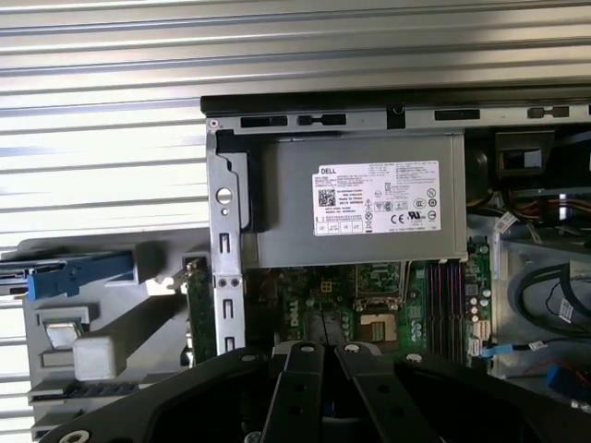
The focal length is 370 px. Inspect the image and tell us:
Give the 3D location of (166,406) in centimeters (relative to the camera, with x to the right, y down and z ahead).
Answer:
(-3.1, 4.3, 8.7)

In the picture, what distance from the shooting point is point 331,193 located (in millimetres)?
222

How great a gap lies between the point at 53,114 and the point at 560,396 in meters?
0.572

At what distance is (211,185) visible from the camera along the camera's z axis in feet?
0.677

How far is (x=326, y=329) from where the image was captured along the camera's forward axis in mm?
150

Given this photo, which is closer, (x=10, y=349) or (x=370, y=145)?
(x=370, y=145)

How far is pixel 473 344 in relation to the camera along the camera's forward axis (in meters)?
0.366

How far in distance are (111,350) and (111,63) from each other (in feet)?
0.944

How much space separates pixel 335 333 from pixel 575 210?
34.3 cm

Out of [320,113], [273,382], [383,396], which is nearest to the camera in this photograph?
[383,396]

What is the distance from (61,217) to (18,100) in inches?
5.00

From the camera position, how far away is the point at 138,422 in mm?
80

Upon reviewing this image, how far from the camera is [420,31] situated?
1.206ft

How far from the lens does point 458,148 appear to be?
0.222m

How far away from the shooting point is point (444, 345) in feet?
1.213

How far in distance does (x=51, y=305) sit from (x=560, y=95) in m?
0.464

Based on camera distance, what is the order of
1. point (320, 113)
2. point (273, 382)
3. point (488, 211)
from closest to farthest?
1. point (273, 382)
2. point (320, 113)
3. point (488, 211)

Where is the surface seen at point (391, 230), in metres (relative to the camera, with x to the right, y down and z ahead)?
(0.058, 0.003, 0.224)

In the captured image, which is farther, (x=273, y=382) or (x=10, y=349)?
(x=10, y=349)

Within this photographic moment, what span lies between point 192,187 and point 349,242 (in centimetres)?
21.2

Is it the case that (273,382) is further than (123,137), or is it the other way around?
(123,137)

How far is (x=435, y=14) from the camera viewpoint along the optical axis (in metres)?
0.367

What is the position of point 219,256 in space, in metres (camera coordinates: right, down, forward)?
(-0.044, 0.017, 0.208)
